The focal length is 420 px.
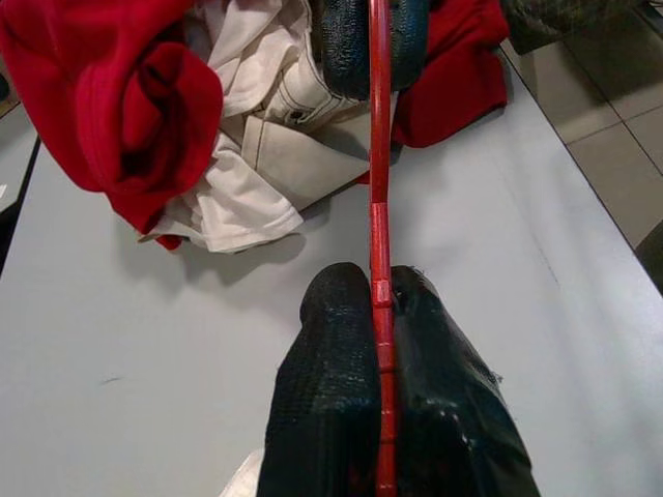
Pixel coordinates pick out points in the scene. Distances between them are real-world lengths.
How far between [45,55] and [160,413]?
290 millimetres

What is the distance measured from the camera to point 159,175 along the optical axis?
0.303m

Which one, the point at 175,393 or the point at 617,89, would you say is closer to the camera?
the point at 175,393

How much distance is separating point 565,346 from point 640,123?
96.9 centimetres

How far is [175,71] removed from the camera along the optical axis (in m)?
0.275

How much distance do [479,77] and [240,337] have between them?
0.926ft

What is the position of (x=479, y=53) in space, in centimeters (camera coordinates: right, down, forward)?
(11.5, -15.7, 33.5)

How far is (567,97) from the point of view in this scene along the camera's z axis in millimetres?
1042

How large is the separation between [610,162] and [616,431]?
3.026ft

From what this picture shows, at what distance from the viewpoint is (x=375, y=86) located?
84 millimetres

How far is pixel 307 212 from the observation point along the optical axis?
36.4 cm

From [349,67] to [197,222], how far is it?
10.72 inches

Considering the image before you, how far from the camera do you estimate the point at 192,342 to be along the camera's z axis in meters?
0.371

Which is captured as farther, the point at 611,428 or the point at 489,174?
the point at 489,174

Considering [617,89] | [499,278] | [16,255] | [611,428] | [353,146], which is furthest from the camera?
[617,89]

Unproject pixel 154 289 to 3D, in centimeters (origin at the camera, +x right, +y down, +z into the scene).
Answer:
(-18.1, 4.1, 42.2)

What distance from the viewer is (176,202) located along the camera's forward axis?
338 mm

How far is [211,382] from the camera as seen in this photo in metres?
0.345

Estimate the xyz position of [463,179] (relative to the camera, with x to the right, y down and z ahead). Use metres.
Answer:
(0.095, -0.051, 0.311)

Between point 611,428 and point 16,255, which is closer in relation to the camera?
point 611,428

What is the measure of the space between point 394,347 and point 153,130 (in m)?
0.263

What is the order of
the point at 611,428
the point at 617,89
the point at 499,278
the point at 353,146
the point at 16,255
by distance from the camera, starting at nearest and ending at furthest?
the point at 611,428
the point at 499,278
the point at 353,146
the point at 16,255
the point at 617,89

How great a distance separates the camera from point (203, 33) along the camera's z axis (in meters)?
0.305
